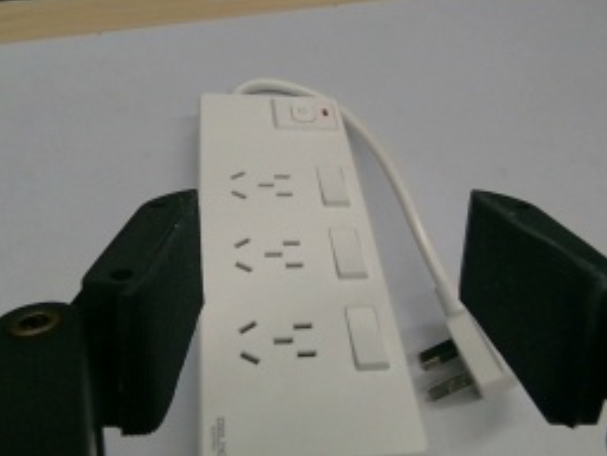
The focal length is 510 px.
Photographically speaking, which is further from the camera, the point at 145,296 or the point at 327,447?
the point at 327,447

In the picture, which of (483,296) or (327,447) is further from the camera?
(327,447)

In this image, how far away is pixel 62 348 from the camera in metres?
0.066

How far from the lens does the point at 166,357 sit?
8.0 centimetres

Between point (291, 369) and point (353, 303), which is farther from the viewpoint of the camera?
point (353, 303)

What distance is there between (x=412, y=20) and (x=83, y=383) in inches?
17.63

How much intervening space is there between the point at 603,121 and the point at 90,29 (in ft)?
1.342

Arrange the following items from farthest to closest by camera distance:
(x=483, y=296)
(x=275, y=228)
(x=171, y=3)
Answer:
(x=171, y=3)
(x=275, y=228)
(x=483, y=296)

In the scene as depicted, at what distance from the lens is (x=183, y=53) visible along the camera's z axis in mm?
371

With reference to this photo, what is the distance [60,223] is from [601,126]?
0.379m

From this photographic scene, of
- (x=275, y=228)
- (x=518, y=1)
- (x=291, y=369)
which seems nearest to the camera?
(x=291, y=369)

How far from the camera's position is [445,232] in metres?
0.292

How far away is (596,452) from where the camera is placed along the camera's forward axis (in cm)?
22.4

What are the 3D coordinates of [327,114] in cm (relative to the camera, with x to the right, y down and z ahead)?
(1.4, -6.8, 30.7)

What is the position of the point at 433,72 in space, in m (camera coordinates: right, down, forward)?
(0.101, -0.121, 0.398)

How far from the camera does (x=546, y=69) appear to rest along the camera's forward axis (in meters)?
0.424

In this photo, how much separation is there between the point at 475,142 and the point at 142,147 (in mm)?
218

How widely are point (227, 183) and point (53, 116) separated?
134mm

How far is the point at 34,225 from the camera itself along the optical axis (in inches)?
10.26

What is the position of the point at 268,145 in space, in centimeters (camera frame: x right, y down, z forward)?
(-2.0, -4.6, 28.6)

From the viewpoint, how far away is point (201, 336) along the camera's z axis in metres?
0.208

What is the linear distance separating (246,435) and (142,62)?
27.4cm

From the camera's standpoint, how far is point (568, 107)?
394 millimetres
